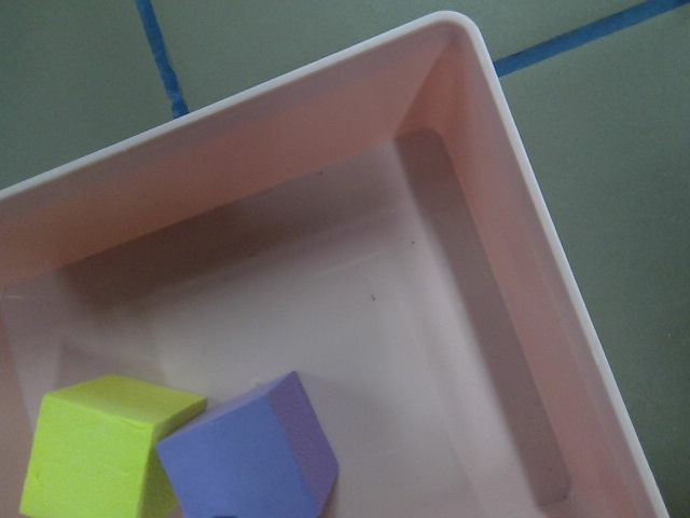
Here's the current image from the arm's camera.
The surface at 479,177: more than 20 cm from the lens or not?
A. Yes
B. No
A. Yes
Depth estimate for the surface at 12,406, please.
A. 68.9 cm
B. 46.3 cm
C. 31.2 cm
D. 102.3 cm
C. 31.2 cm
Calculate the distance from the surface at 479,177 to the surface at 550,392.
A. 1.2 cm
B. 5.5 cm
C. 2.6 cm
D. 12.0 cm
D. 12.0 cm
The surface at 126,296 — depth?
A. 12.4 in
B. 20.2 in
A. 12.4 in
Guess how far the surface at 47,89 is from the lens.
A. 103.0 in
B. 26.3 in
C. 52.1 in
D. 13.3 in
D. 13.3 in
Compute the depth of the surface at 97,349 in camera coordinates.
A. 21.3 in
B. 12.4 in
B. 12.4 in
